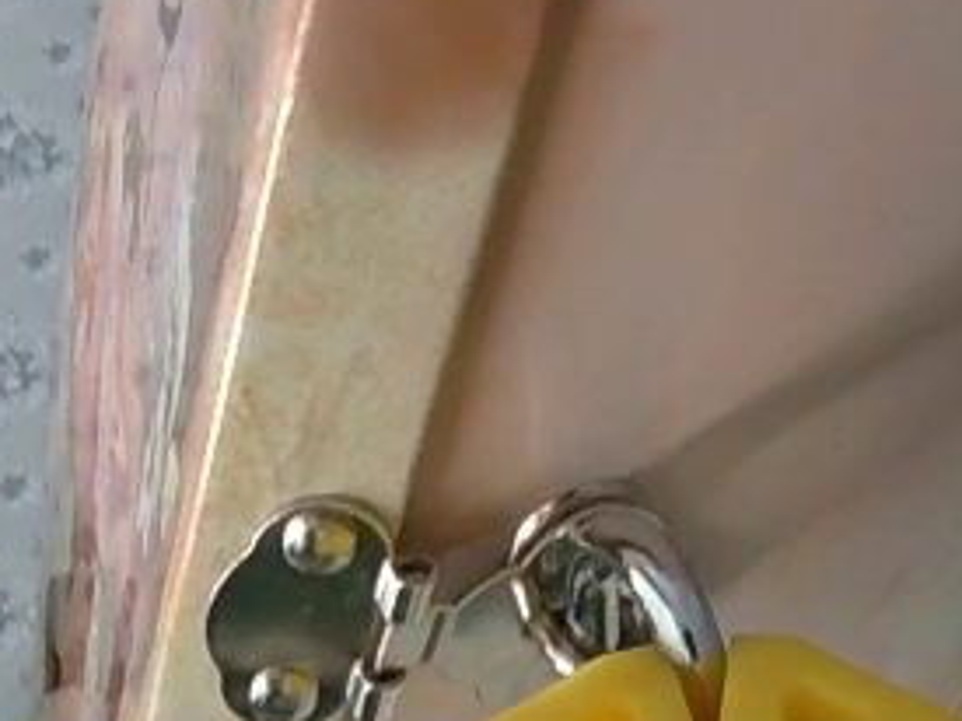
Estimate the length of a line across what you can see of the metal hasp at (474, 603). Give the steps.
Real size ~ 3.5 cm
Endpoints: (206, 617), (706, 592)
Size in pixels = sqrt((706 - 206)**2 + (617 - 592)**2) = 501 px
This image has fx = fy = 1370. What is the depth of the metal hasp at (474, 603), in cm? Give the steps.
Distance = focal length * real size / size in pixels = 1370 * 3.5 / 501 = 9.6 cm
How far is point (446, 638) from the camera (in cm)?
10.4
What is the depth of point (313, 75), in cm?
7.8
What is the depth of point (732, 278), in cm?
9.8
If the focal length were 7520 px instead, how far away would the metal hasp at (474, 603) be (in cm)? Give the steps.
Distance = focal length * real size / size in pixels = 7520 * 3.5 / 501 = 52.5 cm
